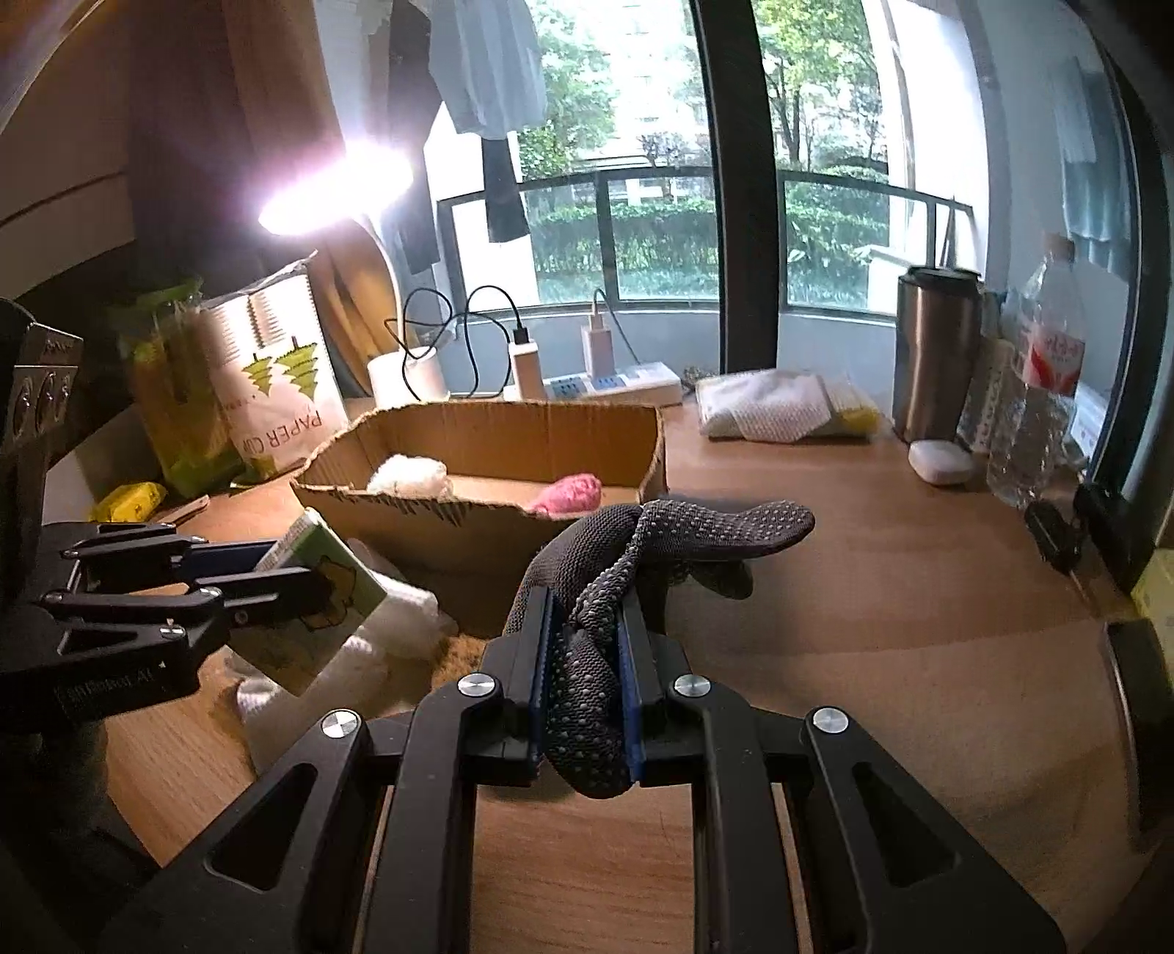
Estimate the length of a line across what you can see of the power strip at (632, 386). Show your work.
Actual size ≈ 14.1 cm
Opposite edges: (548, 395), (680, 382)
Apparent size = √((680 − 548)² + (395 − 382)²) = 133 px
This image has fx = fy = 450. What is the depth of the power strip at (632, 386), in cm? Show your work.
Depth = focal length × actual size ÷ apparent size = 450 × 14.1 ÷ 133 = 47.7 cm
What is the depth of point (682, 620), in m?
0.240
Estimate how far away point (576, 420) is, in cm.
33.7
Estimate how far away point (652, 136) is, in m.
1.379
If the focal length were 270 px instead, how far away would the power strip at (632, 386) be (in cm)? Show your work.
Depth = focal length × actual size ÷ apparent size = 270 × 14.1 ÷ 133 = 28.6 cm
